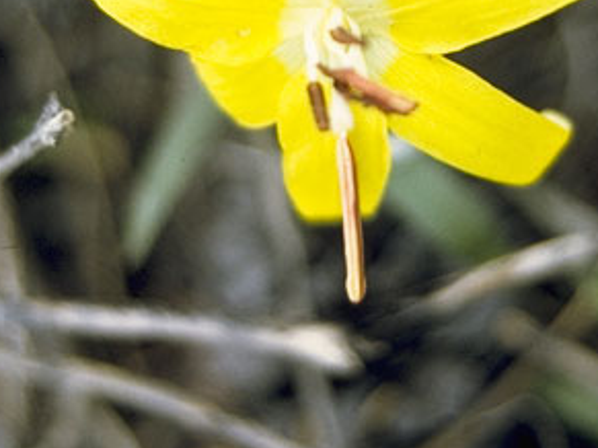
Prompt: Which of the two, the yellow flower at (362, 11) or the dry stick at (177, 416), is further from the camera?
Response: the dry stick

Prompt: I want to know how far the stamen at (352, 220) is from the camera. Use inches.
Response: It's roughly 5.6 in from the lens.

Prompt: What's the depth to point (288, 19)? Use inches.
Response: Roughly 6.2 in.

